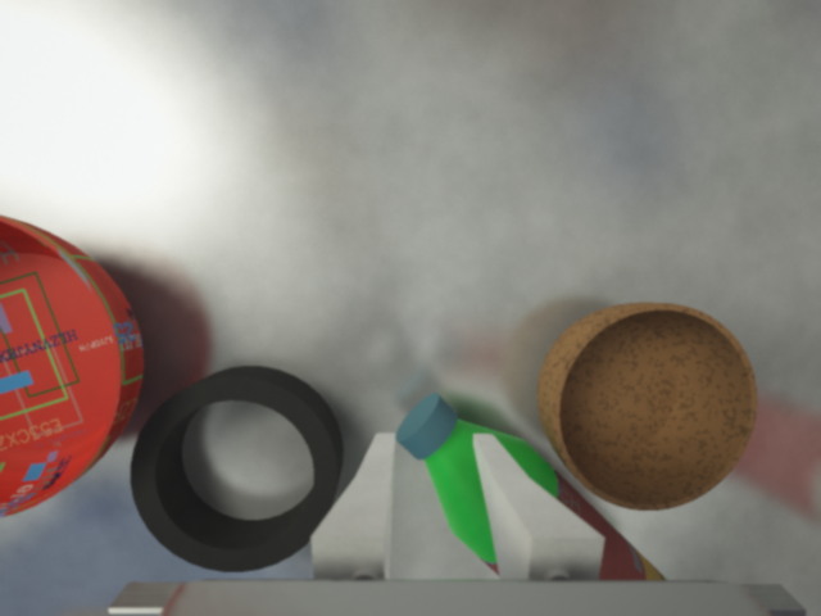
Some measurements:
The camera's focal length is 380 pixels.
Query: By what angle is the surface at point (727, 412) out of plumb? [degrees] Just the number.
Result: 3
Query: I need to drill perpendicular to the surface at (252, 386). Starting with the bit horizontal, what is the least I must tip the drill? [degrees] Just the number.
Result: 89
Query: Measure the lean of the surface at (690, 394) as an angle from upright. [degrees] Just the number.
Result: 24
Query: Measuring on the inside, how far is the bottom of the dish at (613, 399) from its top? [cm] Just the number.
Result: 4
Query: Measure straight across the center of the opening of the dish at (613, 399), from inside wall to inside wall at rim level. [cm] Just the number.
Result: 9
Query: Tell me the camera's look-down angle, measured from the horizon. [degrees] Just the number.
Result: 85
